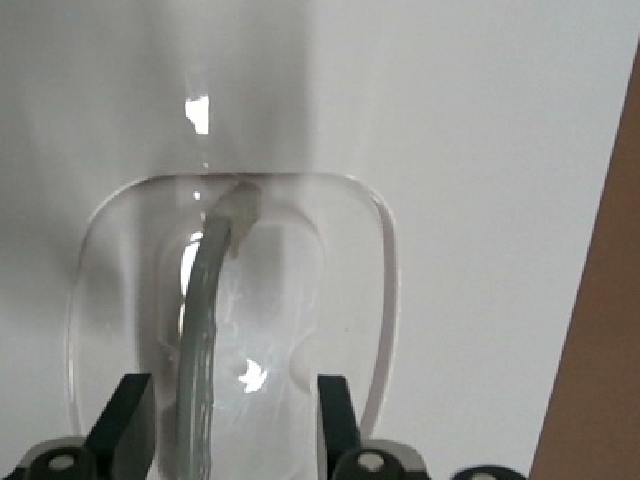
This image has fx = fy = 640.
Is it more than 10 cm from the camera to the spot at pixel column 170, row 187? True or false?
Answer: true
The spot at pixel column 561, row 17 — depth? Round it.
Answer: 19 cm
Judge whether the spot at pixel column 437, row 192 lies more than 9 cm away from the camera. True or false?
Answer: true
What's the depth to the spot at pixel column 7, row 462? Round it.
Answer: 21 cm
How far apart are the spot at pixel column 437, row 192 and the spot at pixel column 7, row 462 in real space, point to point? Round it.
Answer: 17 cm
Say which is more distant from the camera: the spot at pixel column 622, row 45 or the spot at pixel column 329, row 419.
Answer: the spot at pixel column 622, row 45
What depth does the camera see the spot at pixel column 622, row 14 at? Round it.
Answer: 20 cm
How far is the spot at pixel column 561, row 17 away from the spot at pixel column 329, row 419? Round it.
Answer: 14 cm
